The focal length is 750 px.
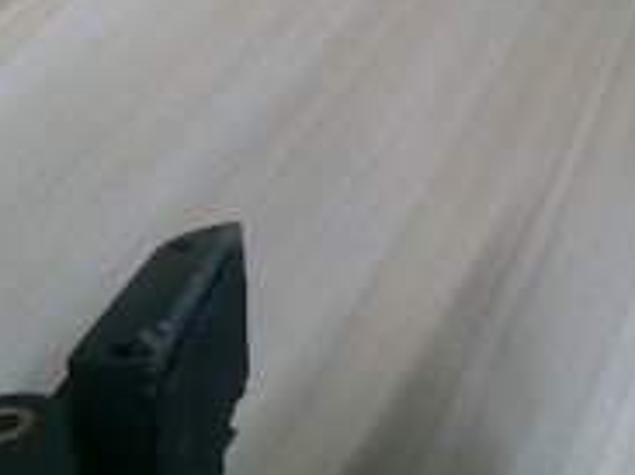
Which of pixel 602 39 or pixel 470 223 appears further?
pixel 602 39

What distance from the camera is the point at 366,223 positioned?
0.470ft

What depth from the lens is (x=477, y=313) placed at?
0.138 meters

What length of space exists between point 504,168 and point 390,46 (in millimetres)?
36

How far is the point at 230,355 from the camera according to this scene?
90mm

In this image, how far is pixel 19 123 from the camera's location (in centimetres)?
14.4

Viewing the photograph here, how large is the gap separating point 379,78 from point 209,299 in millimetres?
89

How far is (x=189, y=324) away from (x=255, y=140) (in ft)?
0.253

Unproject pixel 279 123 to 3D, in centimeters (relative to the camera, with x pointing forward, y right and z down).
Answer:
(15.0, -0.7, -2.3)

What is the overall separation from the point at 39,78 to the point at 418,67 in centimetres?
7.5

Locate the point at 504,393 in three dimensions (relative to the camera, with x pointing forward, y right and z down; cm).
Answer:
(13.2, 3.4, 2.8)

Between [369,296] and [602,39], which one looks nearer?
[369,296]

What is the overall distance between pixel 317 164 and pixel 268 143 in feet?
0.034

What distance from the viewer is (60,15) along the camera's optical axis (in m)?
0.155

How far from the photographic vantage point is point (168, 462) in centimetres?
6.8

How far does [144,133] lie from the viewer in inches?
5.75

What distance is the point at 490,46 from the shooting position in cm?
16.4

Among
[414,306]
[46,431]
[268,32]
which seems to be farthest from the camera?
[268,32]

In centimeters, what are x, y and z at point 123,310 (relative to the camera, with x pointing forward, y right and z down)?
(7.7, -1.9, 0.7)

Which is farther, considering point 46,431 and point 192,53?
point 192,53

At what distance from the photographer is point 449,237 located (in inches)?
5.66

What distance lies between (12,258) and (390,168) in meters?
0.070

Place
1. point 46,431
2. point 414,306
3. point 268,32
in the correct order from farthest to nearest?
point 268,32 > point 414,306 > point 46,431
